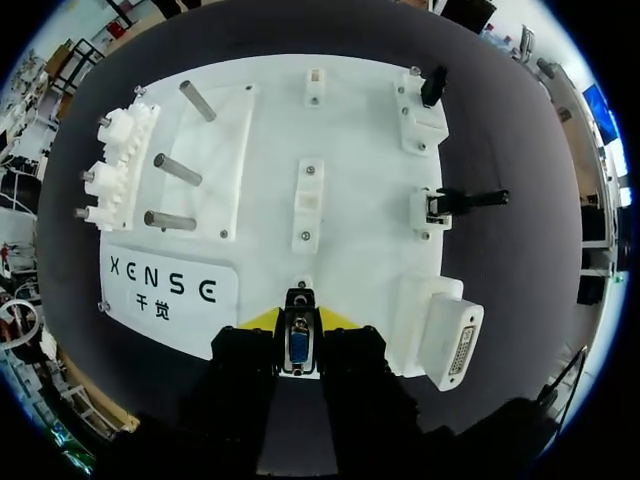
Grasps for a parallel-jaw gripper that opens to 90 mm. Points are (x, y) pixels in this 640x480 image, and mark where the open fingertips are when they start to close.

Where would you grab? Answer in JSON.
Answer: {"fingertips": [[291, 85], [338, 89]]}

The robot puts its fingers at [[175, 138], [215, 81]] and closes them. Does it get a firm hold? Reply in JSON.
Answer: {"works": true}

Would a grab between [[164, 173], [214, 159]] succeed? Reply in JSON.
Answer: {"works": true}

